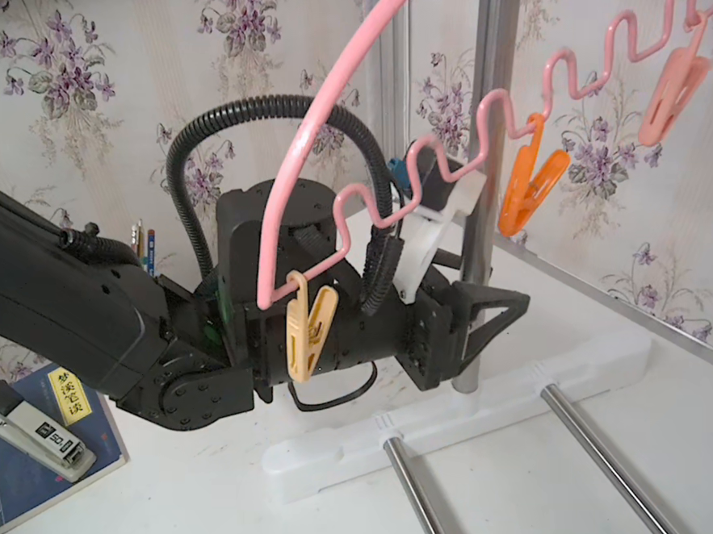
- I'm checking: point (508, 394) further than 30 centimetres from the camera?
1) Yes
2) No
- 1) Yes
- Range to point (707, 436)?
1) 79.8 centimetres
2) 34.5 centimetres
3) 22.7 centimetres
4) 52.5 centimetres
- 4) 52.5 centimetres
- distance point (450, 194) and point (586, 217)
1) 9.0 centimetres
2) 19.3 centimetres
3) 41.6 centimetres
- 3) 41.6 centimetres
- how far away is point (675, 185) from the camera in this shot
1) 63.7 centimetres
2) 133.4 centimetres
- 1) 63.7 centimetres
